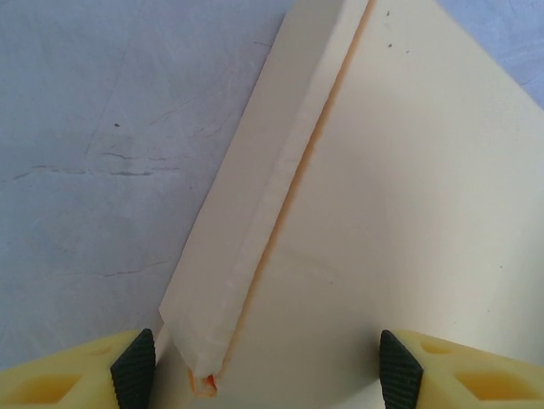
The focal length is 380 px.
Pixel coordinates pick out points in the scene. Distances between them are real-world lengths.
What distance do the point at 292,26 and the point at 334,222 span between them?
59 millimetres

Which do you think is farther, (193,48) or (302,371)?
(193,48)

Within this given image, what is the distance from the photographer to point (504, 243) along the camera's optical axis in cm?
11.6

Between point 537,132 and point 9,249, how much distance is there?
0.150 metres

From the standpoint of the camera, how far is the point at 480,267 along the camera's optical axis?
0.110 metres

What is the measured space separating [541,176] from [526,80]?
0.292ft

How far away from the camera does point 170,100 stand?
104 millimetres

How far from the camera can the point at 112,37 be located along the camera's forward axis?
96 mm

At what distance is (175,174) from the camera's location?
10.6 centimetres

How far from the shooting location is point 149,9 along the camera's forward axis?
9.9 cm

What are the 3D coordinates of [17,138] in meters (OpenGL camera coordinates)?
(-0.061, 0.016, -0.087)

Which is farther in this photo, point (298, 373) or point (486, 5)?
point (486, 5)

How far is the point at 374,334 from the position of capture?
92mm

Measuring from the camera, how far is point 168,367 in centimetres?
8.2

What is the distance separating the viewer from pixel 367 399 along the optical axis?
0.303ft

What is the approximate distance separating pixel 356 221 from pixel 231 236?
0.029 metres

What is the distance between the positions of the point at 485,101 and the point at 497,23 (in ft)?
0.311

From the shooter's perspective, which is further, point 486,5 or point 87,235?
point 486,5

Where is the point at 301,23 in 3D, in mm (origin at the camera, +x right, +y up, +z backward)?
(8, 47, -98)

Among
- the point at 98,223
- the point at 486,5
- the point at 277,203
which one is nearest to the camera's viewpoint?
the point at 277,203

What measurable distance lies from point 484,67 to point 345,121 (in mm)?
49

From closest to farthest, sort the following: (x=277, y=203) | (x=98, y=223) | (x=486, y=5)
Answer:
(x=277, y=203) < (x=98, y=223) < (x=486, y=5)

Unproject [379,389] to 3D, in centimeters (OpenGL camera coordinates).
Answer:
(2.7, -4.7, -9.4)
